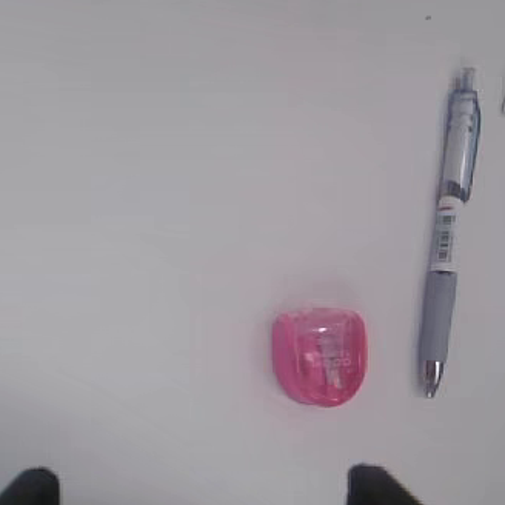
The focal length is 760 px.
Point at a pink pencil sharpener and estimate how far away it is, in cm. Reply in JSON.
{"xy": [317, 344], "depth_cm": 30.6}
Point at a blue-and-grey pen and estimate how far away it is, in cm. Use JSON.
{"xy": [464, 110], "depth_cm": 34.1}
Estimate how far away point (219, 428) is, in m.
0.310
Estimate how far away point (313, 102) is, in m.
0.329
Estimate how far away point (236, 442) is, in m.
0.311
